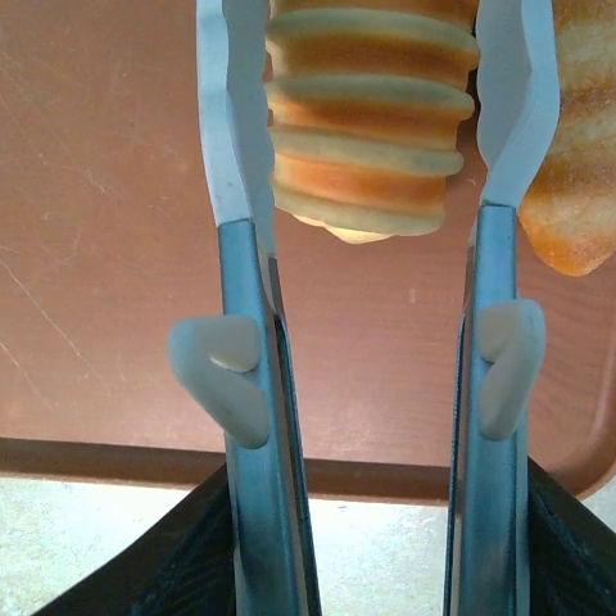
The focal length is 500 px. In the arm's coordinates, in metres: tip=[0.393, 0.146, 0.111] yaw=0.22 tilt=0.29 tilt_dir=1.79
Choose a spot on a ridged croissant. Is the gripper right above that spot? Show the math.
Ridged croissant: pixel (370, 103)
Going straight down, the gripper lands at: (378, 341)
Offset right in the picture: about -0.001 m
Offset up in the picture: about 0.078 m
Picture right, in the arm's axes = (cos(yaw), sin(yaw)) = (cos(0.22), sin(0.22)) = (0.976, 0.218)
Picture up, in the arm's axes = (-sin(yaw), cos(yaw)) = (-0.218, 0.976)
Move = offset right * picture right + offset up * picture up = -0.001 * (0.976, 0.218) + 0.078 * (-0.218, 0.976) = (-0.018, 0.076) m
Goal = tip + move = (0.393, 0.146) + (-0.018, 0.076) = (0.375, 0.222) m
Length of the move = sqrt((-0.018)^2 + 0.076^2) = 0.078 m
Lined up (within 0.02 m)? 0.078 >= 0.02, so no
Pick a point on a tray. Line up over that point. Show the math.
Tray: pixel (87, 256)
Going straight down, the gripper lands at: (378, 341)
Offset right in the picture: about -0.107 m
Offset up in the picture: about 0.034 m
Picture right, in the arm's axes = (cos(yaw), sin(yaw)) = (cos(0.22), sin(0.22)) = (0.976, 0.218)
Picture up, in the arm's axes = (-sin(yaw), cos(yaw)) = (-0.218, 0.976)
Move = offset right * picture right + offset up * picture up = -0.107 * (0.976, 0.218) + 0.034 * (-0.218, 0.976) = (-0.112, 0.010) m
Goal = tip + move = (0.393, 0.146) + (-0.112, 0.010) = (0.281, 0.156) m
Length of the move = sqrt((-0.112)^2 + 0.010^2) = 0.112 m
Lined up before moving (within 0.02 m)? 0.112 >= 0.02, so no
